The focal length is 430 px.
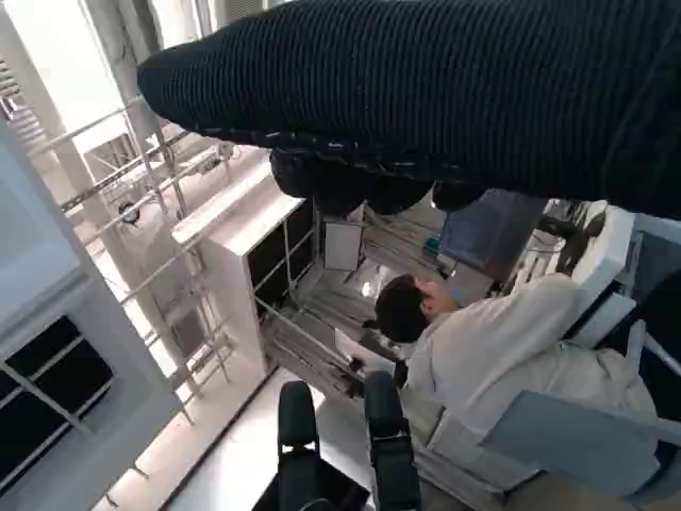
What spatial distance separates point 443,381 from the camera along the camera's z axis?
3.594 ft
